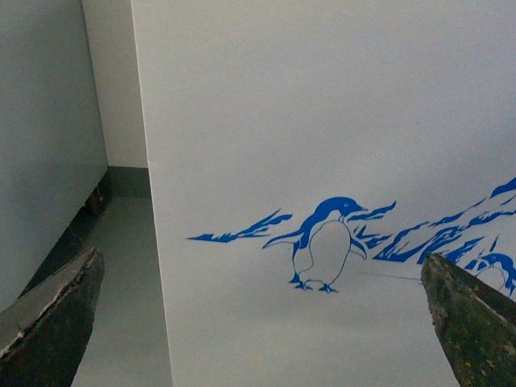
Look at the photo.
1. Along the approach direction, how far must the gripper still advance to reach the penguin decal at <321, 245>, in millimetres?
246 mm
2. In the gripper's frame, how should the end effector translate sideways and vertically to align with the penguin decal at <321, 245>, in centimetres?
8.9 cm right, then 19.4 cm down
